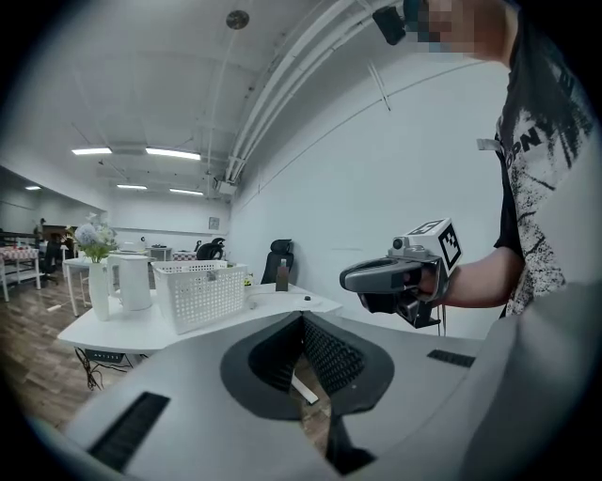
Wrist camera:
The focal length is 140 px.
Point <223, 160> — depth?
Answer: 3.5 m.
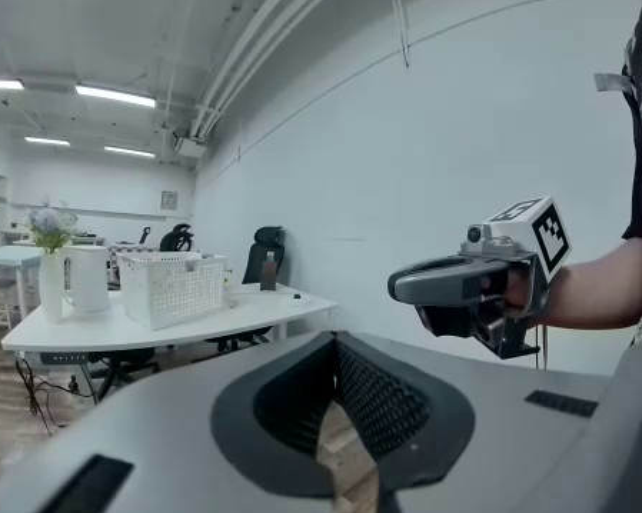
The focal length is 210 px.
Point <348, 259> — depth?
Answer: 1.3 m.
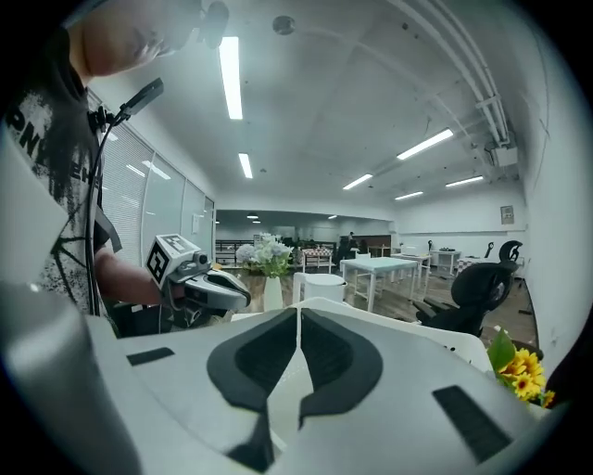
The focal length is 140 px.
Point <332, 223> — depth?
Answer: 5.6 m.
